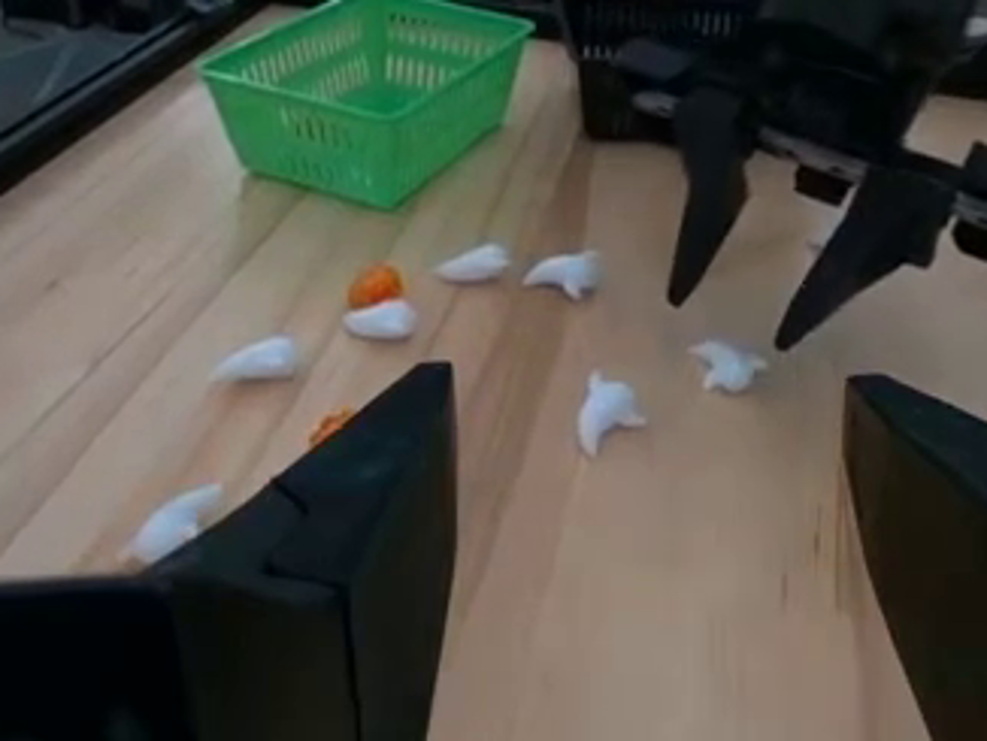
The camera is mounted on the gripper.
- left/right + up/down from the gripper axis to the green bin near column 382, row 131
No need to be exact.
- Left: 0.12 m and down: 0.04 m.
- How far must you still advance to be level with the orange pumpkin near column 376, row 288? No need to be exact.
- 0.28 m.
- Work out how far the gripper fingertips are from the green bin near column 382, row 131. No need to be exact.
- 0.36 m.
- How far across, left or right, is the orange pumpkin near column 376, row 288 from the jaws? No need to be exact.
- Left: 0.11 m.
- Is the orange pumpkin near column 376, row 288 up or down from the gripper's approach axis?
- Down.
